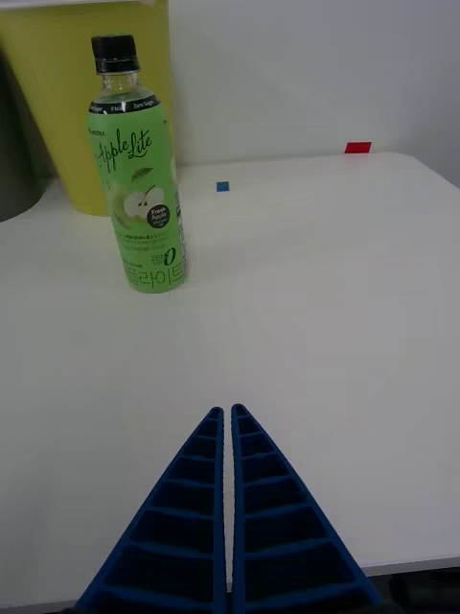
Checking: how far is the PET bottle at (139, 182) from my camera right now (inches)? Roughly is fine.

Close to 12 in.

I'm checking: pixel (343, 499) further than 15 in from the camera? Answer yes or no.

no

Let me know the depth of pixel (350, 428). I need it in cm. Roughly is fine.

The depth is 24 cm.

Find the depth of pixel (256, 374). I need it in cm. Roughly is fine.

About 28 cm from the camera.

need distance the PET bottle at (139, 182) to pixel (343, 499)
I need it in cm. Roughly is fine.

It comes to 26 cm.

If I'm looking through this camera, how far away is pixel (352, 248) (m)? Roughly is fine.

Its depth is about 0.41 m.

